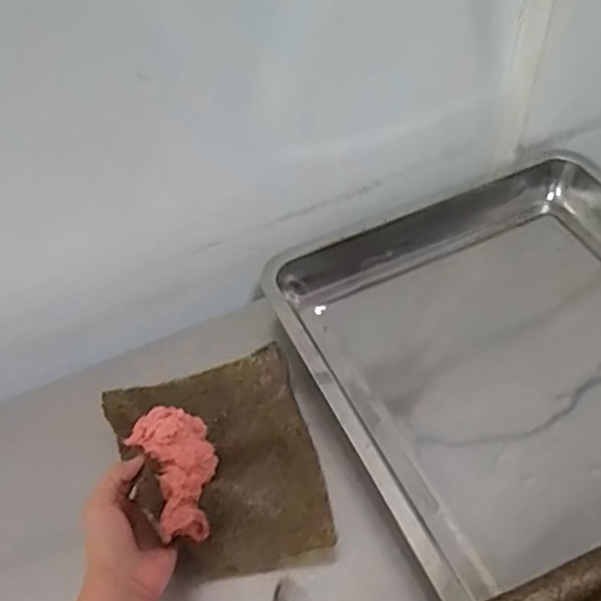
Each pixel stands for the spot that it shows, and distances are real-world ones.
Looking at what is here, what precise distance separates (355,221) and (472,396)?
363 millimetres

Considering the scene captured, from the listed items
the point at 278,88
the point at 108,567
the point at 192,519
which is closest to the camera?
the point at 108,567

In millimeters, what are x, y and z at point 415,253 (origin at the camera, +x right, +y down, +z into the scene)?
(126, -51, 726)

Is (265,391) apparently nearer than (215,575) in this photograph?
No

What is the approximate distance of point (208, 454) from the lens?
558 mm

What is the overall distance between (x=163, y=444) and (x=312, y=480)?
131 millimetres

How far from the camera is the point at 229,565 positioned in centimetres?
52.4

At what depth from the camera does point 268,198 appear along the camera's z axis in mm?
685

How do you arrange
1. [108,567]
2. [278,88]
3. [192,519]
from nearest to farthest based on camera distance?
1. [108,567]
2. [192,519]
3. [278,88]

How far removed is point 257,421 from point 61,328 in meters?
0.230

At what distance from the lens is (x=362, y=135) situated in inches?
26.82

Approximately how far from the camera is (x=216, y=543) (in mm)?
529

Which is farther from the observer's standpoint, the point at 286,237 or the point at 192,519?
the point at 286,237

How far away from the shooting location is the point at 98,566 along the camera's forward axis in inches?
17.51

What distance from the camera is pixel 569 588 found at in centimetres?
48.0

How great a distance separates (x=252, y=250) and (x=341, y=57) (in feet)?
0.710

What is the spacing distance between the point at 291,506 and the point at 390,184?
0.371m

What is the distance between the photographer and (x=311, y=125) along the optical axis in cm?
64.8

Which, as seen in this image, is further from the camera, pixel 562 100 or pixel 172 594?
pixel 562 100

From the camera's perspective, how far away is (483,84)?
2.283ft

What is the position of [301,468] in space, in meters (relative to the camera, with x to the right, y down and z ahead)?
(0.001, 0.146, 0.569)

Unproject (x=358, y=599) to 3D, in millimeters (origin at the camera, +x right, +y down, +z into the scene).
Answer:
(45, 233, 509)

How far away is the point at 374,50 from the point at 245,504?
1.396 feet
